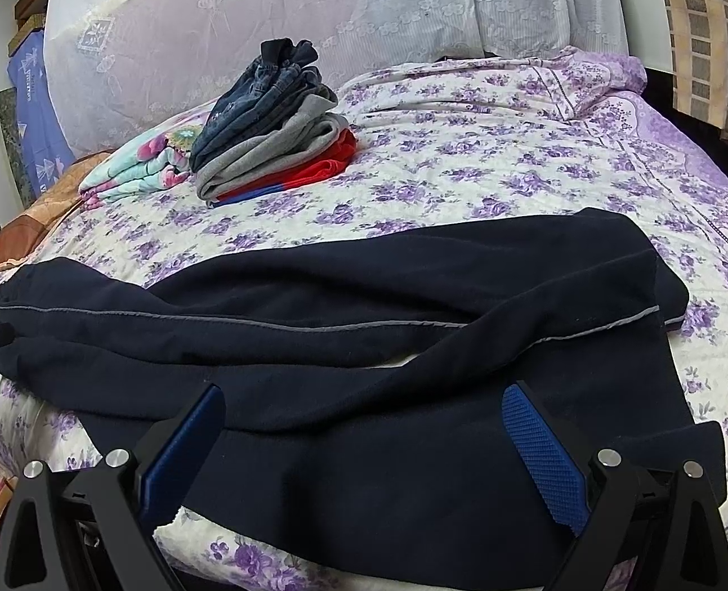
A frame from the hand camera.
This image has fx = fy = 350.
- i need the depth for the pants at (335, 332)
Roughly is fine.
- Approximately 8 in.
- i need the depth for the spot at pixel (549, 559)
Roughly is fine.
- Approximately 3 in.
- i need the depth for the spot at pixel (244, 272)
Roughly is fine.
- Approximately 10 in.
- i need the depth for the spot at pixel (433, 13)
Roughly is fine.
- Approximately 24 in.
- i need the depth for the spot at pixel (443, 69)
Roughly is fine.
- Approximately 27 in.
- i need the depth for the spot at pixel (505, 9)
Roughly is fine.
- Approximately 23 in.
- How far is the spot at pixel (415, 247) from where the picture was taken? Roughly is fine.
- I'd say 9 in.
